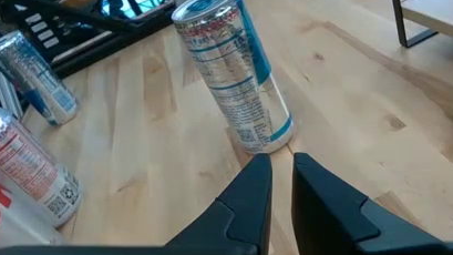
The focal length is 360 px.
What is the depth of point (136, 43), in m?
0.675
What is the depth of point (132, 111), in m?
0.457
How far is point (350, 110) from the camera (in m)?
0.291
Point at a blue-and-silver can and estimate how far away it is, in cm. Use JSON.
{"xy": [11, 52], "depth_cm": 47.5}
